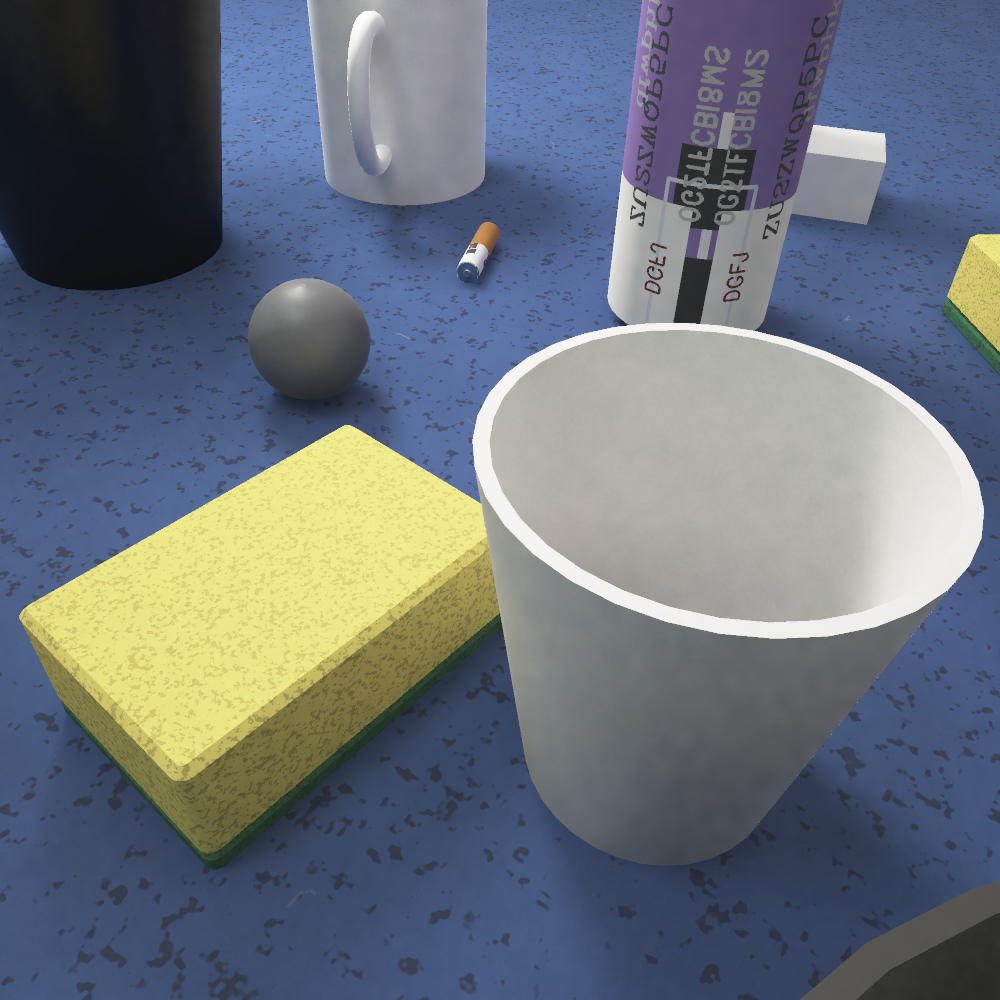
Given 22 cm, is the mug located at [405, 97] nearer the camera than that?
=> No.
Checking: how far is the block located at [840, 174] from the surface at [748, 666] (centimetres)?
=> 39.2 cm.
The surface at [107, 260] vs the sponge located at [270, 634]: is the first one farther from the camera?
=> Yes.
Is the battery located at [478, 252] out past 58 cm from the camera?
=> No.
How far is the surface at [748, 666] from where the picture was taken (centimetres)?
=> 12.9 cm.
Depth of the block located at [840, 174] from the viewer (centimetres)?
=> 44.5 cm.
Compute the norm of the vector from the battery located at [478, 252] to the mug located at [405, 97]. [centimetres]
=> 9.4 cm.
Which is farther away in this picture, the surface at [592, 618] or the surface at [988, 347]?
=> The surface at [988, 347].
